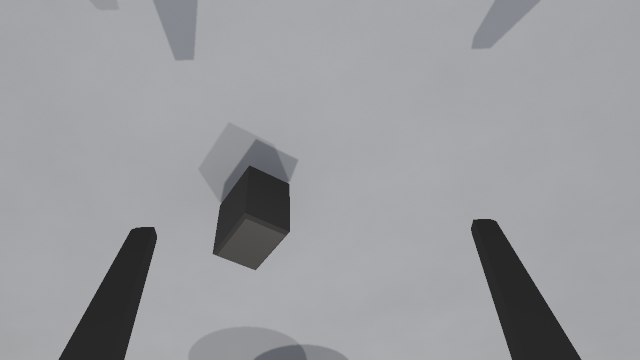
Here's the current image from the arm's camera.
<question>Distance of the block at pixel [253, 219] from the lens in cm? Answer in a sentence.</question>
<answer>That's 20.1 cm.</answer>
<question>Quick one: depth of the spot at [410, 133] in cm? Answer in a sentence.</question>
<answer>Its depth is about 21.7 cm.</answer>
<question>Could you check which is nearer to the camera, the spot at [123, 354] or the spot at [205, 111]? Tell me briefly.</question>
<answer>The spot at [123, 354], it seems.</answer>
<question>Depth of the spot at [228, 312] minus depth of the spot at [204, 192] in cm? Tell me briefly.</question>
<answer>Close to 6.0 cm.</answer>
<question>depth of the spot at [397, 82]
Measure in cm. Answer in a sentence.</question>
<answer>It's 20.1 cm away.</answer>
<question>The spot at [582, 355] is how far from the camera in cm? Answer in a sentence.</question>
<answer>The spot at [582, 355] sits about 34.3 cm away.</answer>
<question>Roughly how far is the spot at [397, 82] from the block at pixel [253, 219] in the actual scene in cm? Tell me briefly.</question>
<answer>Roughly 7.9 cm.</answer>
